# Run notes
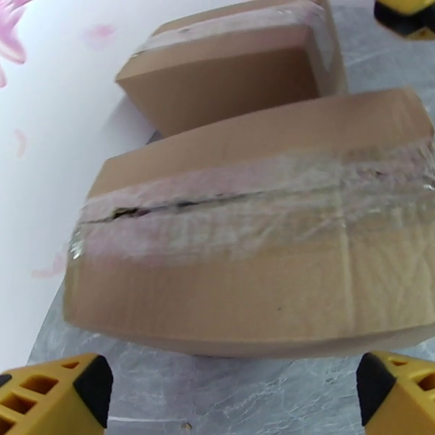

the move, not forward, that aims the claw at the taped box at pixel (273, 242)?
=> The alignment correction needed for the taped box at pixel (273, 242) in the gripper frame is 14 millimeters right and 16 millimeters up.
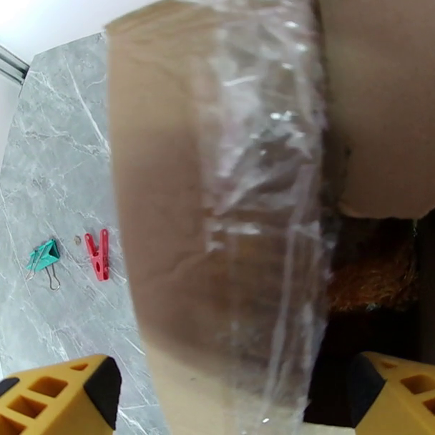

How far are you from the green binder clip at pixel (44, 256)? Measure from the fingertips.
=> From the fingertips, the distance to the green binder clip at pixel (44, 256) comes to 326 millimeters.
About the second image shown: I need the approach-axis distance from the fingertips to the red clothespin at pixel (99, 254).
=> The forward offset of the red clothespin at pixel (99, 254) from the gripper's fingertips along the approach axis is 195 millimeters.
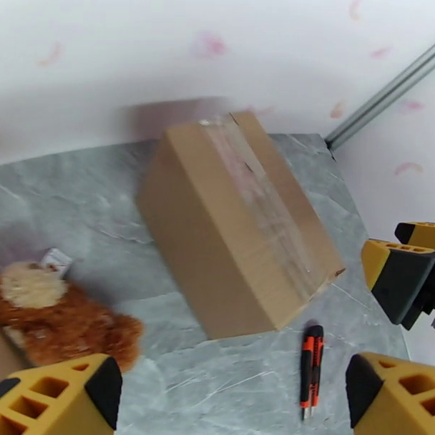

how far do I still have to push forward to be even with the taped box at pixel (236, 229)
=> The along-axis distance from the fingertips to the taped box at pixel (236, 229) works out to 195 millimeters.
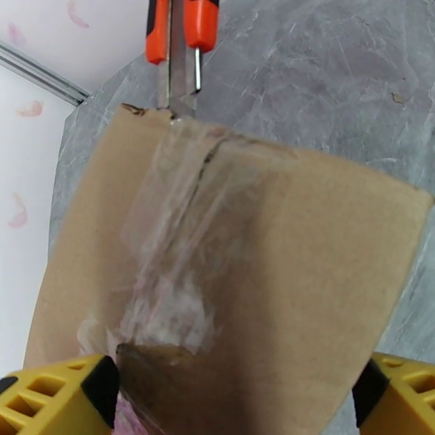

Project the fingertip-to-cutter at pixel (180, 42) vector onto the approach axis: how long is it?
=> To be level with the cutter at pixel (180, 42), the gripper must still advance 60 millimeters.
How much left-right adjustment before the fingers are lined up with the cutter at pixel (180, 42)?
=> Seen from the wrist camera, the cutter at pixel (180, 42) is offset from the fingertips by 24 millimeters left.
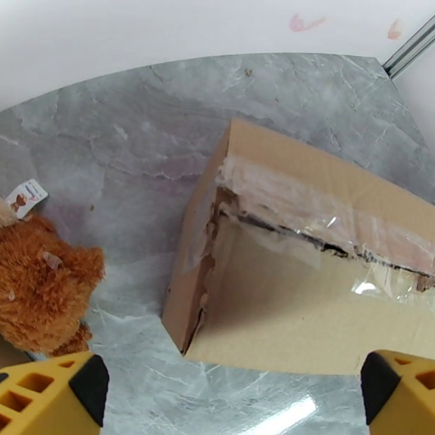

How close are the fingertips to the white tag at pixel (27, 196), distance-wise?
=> Right now, the white tag at pixel (27, 196) is 284 millimeters from the gripper tips.
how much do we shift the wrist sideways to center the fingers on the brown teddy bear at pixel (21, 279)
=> The lateral offset of the brown teddy bear at pixel (21, 279) from the gripper fingertips is 155 millimeters left.
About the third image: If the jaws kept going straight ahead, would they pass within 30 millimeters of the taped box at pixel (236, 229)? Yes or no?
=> no
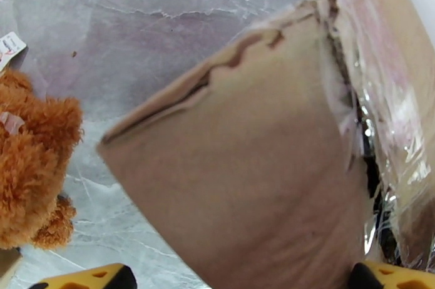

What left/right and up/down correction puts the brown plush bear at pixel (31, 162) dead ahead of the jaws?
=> The end effector points straight at the brown plush bear at pixel (31, 162) after shifting 101 millimeters left and 39 millimeters up.
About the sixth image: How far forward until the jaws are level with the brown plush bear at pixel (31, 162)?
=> In the gripper's forward direction, the gap from the tips to the brown plush bear at pixel (31, 162) measures 20 millimeters.
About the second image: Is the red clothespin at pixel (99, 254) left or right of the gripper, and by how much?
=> Laterally, the red clothespin at pixel (99, 254) lies away from the gripper tips by 149 millimeters left.
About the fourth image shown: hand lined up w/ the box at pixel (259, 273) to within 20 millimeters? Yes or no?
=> no
